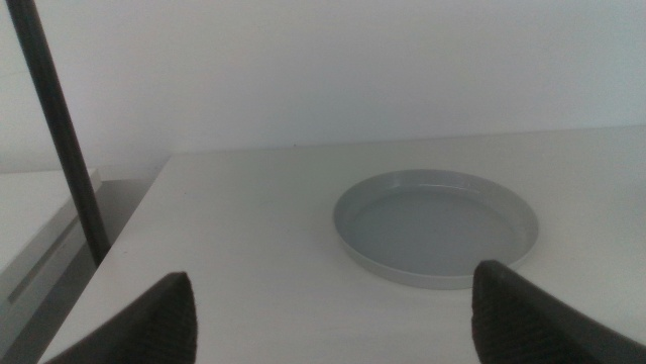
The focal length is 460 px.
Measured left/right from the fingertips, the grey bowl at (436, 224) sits 107 mm right.
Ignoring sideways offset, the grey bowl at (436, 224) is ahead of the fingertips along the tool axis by 300 mm.
